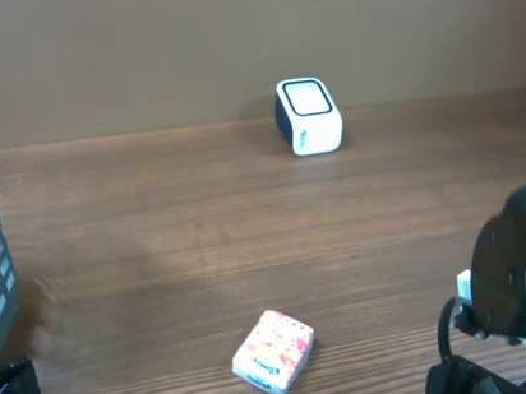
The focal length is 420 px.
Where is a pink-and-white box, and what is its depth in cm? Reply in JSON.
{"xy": [271, 356], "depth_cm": 39.7}
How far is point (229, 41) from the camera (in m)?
0.71
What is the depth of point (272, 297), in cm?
47.9
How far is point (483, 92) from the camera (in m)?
0.90
